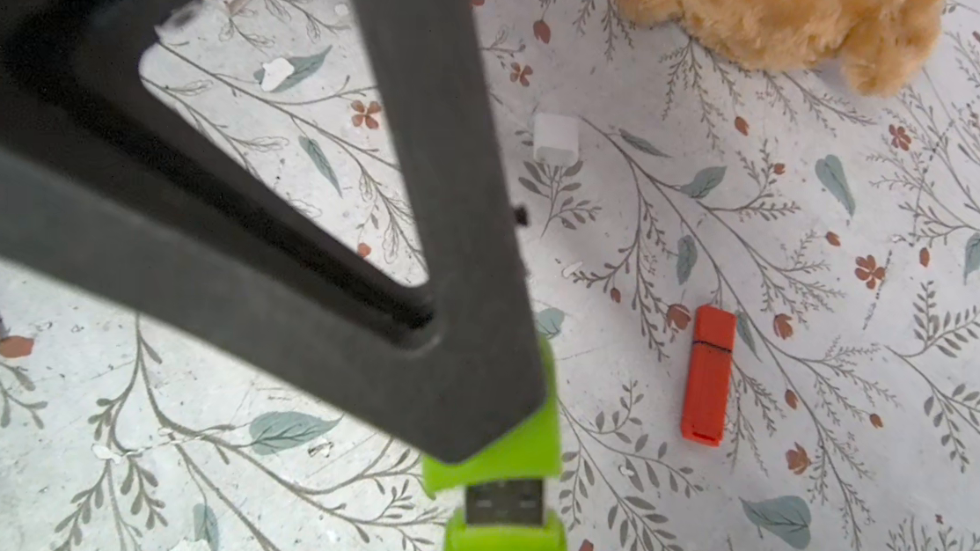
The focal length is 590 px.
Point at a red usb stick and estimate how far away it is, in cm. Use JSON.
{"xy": [713, 322], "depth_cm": 26.2}
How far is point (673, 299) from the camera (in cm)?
26.9
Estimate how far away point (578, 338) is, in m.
0.25
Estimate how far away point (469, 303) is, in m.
0.06
